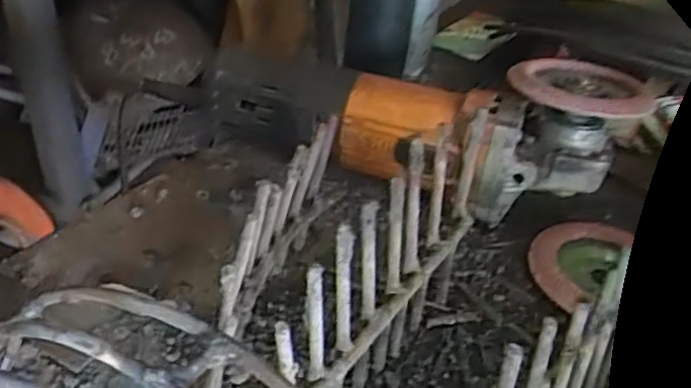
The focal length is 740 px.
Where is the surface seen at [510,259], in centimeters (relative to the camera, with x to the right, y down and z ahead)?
(10.2, 4.0, 45.8)

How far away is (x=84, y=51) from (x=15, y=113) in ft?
0.59

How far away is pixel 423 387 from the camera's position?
372mm

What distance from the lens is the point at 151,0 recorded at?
148.9cm

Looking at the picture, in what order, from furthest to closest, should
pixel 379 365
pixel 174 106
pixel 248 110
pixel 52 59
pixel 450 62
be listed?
pixel 174 106, pixel 52 59, pixel 450 62, pixel 248 110, pixel 379 365

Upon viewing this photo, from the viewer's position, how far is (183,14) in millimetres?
1462

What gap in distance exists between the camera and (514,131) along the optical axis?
1.458 feet

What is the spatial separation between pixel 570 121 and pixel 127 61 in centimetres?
113.4

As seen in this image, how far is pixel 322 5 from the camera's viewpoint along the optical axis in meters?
1.27

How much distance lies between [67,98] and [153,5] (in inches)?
14.12

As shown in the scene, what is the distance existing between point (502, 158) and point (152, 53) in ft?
3.56

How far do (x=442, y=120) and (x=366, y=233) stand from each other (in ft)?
0.56

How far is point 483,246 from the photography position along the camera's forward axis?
467mm

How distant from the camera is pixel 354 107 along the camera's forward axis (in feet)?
1.58

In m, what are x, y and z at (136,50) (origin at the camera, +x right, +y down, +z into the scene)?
(-0.396, -0.273, 1.403)

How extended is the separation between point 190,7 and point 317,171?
1153 millimetres

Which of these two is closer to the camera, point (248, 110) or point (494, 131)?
point (494, 131)

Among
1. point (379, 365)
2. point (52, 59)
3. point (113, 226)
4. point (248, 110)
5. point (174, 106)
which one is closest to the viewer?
point (379, 365)

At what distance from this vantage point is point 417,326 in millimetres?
402

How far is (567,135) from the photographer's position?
44.1 centimetres

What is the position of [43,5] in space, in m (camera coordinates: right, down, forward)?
(-0.448, -0.280, 1.099)

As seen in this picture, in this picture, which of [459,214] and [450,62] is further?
[450,62]
